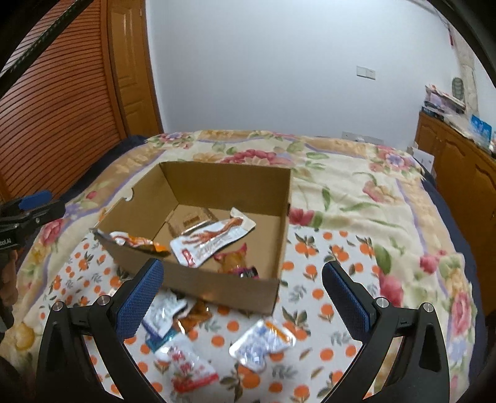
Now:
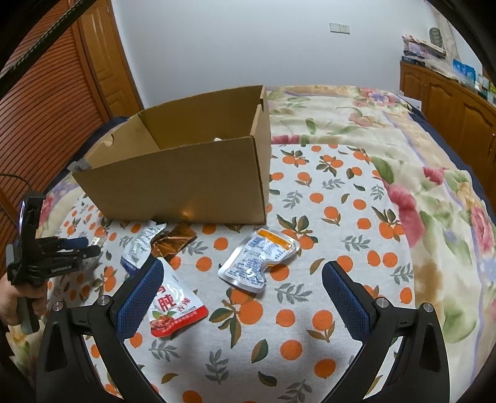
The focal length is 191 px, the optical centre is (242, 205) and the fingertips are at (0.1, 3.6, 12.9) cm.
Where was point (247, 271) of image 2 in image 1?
[253, 354]
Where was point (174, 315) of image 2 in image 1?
[192, 377]
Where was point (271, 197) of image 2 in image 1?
[280, 288]
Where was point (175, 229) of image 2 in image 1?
[194, 308]
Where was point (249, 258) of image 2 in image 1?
[255, 344]
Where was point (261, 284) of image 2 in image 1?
[262, 365]
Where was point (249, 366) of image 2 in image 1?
out of view
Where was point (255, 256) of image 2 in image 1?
[260, 345]
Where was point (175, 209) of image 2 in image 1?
[196, 292]
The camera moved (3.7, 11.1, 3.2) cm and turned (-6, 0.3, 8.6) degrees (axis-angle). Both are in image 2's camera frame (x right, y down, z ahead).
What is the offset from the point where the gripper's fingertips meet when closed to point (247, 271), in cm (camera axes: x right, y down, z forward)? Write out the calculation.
In image 1: (253, 354)
Lens distortion: too large to triangulate
Depth by eye ~ 19.4 cm
Right of the camera ~ 0.5 cm
Down from the camera ~ 6.9 cm
From the fingertips = (right, down, depth) - fingertips = (0.5, 6.9, 19.4) - (0.1, 3.6, 12.9) = (0.4, 3.3, 6.5) cm
If I closed now, would that point be between the fingertips? no
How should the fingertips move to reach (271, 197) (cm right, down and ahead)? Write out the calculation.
In image 1: (280, 288)
Lens distortion: too large to triangulate
Depth by eye ~ 28.0 cm
Right of the camera = (x - centre x) * depth / focal length = (271 - 242) * 28.0 / 191 = 4.3 cm
Down from the camera = (y - centre y) * depth / focal length = (197 - 205) * 28.0 / 191 = -1.2 cm
From the fingertips = (right, down, depth) - fingertips = (4.3, -1.2, 28.0) - (0.1, 3.6, 12.9) = (4.2, -4.8, 15.1) cm
If I closed now, would that point be between the fingertips? no
